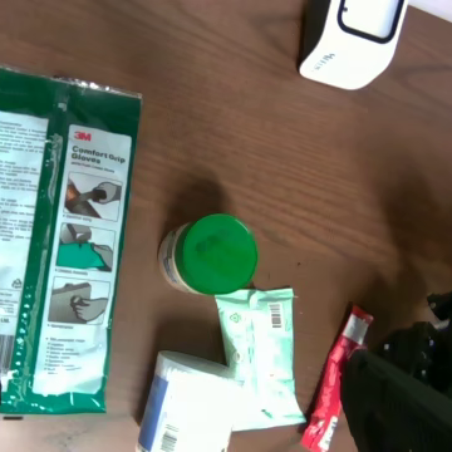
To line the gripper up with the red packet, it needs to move 154 millimeters right.
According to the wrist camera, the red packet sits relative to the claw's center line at 303 millimeters down.
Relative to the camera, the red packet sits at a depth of 416 millimeters.
